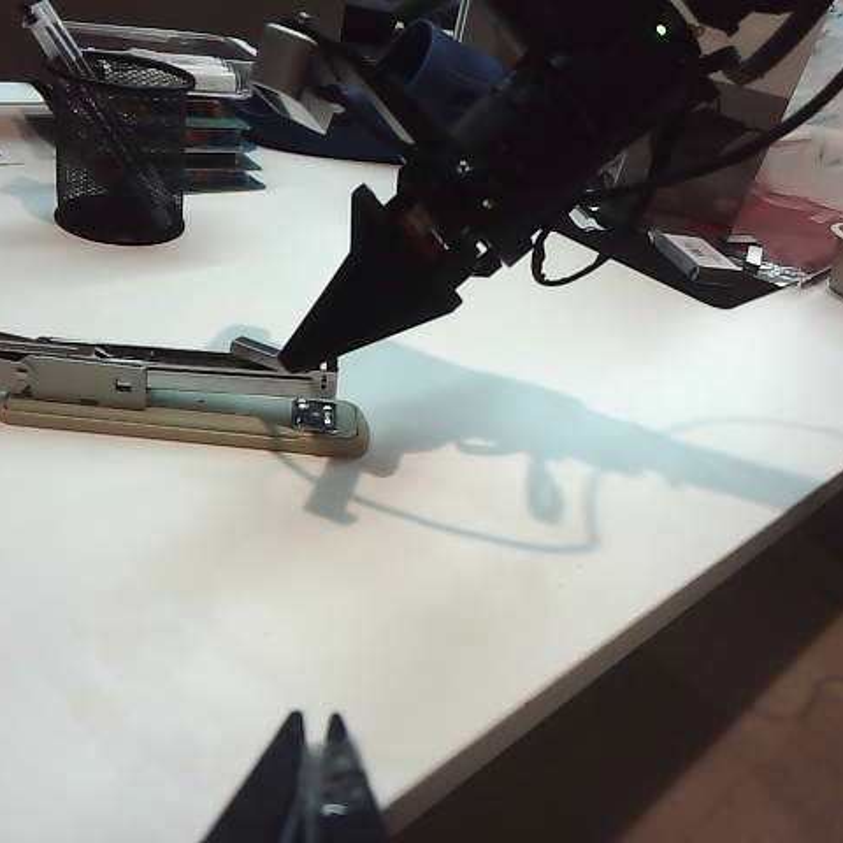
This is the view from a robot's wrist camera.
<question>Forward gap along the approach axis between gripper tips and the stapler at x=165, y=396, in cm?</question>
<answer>25.7</answer>
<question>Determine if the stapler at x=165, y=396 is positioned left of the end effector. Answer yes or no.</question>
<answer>yes</answer>
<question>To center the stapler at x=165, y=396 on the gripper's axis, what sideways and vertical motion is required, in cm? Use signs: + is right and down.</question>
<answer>(-9.5, 8.5)</answer>
